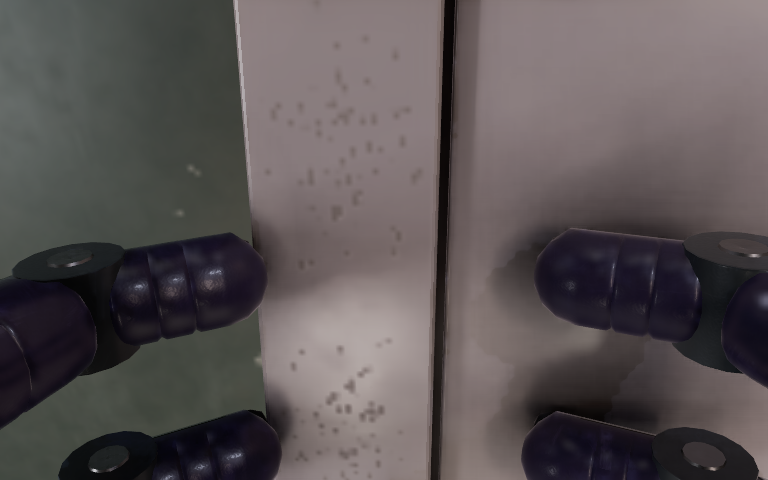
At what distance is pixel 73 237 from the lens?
96.2 cm

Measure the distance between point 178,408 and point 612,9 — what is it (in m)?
1.076

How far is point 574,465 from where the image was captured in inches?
5.04

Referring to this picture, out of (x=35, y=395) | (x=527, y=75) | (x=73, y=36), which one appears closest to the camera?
(x=35, y=395)

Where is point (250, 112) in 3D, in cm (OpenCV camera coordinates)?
(-2.7, -2.5, 12.3)

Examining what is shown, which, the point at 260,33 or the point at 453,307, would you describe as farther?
the point at 453,307

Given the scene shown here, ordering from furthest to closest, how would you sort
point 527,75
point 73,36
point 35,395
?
point 73,36 → point 527,75 → point 35,395

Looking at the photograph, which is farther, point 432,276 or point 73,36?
point 73,36

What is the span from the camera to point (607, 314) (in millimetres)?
114

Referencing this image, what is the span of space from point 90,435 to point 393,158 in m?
1.153

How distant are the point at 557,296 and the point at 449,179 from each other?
0.110 ft

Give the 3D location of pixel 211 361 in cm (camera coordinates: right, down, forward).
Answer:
(-28.6, 20.2, 102.6)

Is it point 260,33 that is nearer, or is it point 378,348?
point 260,33

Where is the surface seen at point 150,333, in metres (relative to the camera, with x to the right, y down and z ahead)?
(-0.044, 0.018, 0.116)

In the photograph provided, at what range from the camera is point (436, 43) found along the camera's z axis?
0.381 feet

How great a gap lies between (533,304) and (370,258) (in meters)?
0.039

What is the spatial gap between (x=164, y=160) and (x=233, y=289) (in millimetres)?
856

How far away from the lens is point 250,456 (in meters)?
0.135

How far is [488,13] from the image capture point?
11.9 centimetres

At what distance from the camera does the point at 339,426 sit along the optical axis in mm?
148

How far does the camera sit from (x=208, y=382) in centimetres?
104.0

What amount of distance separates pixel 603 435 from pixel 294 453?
2.84 inches

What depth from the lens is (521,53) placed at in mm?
121
